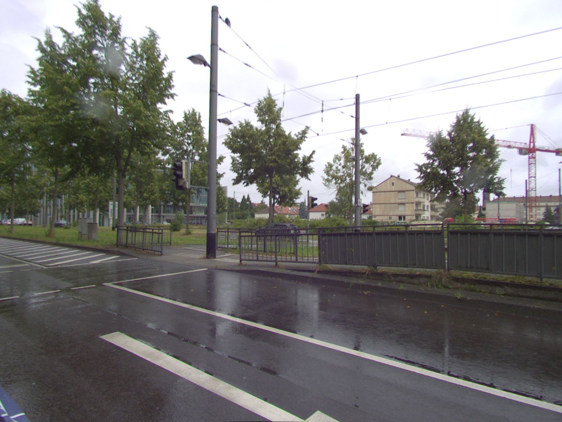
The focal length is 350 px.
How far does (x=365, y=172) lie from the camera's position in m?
35.7

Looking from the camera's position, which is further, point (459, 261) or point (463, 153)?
point (463, 153)

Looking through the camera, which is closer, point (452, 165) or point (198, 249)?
point (198, 249)

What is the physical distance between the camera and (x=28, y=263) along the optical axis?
937 cm

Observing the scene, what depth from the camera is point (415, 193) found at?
80397mm

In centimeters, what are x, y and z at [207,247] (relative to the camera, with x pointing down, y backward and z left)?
(135, -1344, 284)

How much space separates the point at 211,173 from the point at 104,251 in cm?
470

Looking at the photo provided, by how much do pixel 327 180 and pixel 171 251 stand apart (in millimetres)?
26528

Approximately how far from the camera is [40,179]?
56.2 meters

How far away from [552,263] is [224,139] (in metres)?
21.0

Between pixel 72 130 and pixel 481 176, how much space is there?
90.2 ft

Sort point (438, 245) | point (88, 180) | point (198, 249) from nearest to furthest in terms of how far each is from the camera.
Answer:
point (438, 245) → point (198, 249) → point (88, 180)

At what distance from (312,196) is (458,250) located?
1712 centimetres

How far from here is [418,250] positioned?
7.10 metres

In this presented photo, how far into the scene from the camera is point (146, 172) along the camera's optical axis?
123ft

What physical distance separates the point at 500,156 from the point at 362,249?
2530 centimetres

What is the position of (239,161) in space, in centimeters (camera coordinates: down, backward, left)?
(-366, -2645, 317)

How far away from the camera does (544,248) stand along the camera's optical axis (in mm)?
5860

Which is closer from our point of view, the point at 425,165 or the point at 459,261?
the point at 459,261

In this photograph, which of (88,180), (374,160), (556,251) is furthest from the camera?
(88,180)

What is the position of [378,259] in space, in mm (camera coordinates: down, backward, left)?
(1015, -7728, -2107)

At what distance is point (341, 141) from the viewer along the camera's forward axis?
1310 inches

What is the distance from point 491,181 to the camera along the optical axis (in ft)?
91.5
